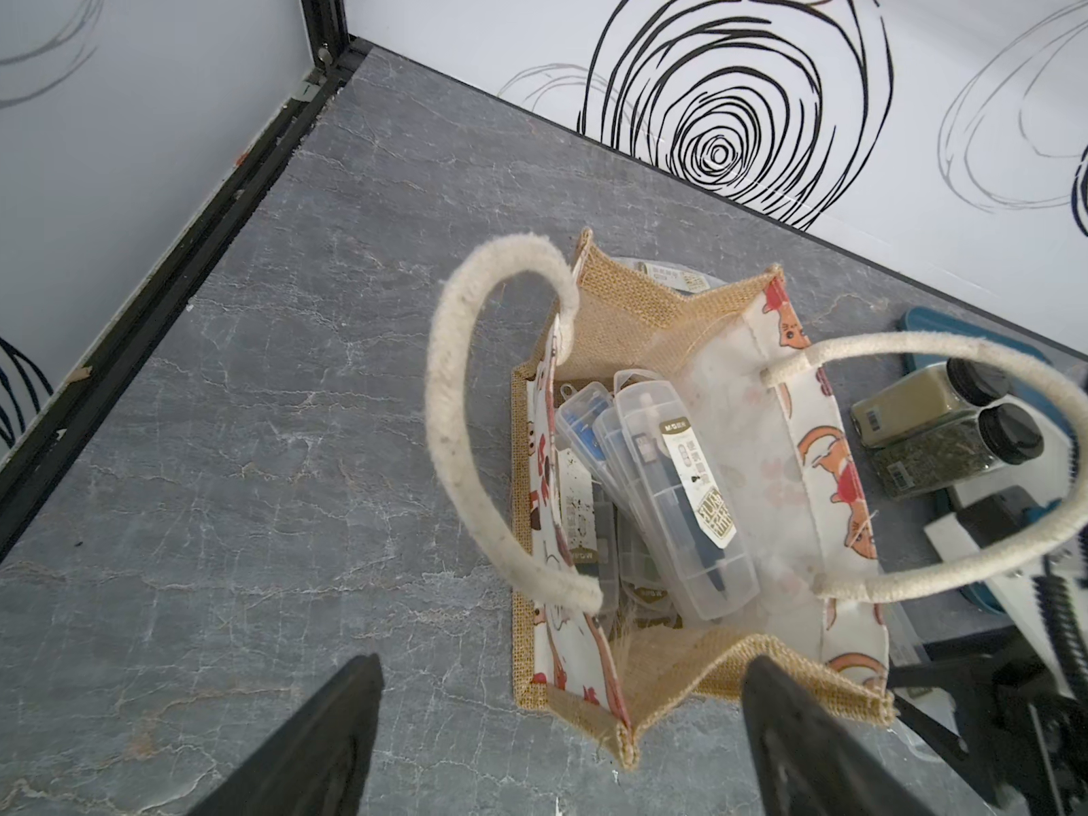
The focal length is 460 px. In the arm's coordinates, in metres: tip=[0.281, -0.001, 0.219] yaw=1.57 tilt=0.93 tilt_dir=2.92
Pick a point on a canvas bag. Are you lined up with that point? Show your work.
Canvas bag: pixel (727, 332)
Going straight down, the gripper lands at: (466, 649)
Error right in the picture ≈ 0.136 m
Error up in the picture ≈ 0.166 m
Picture right, in the arm's axes = (cos(yaw), sin(yaw)) = (cos(1.57), sin(1.57)) = (0.001, 1.000)
Picture up, in the arm's axes = (-sin(yaw), cos(yaw)) = (-1.000, 0.001)
Move = error right · picture right + error up · picture up = 0.136 · (0.001, 1.000) + 0.166 · (-1.000, 0.001) = (-0.166, 0.136) m
Goal = tip + move = (0.281, -0.001) + (-0.166, 0.136) = (0.115, 0.135) m
Distance to move = √((-0.166)² + 0.136²) = 0.215 m
Lined up (within 0.02 m)? 0.215 ≥ 0.02, so no
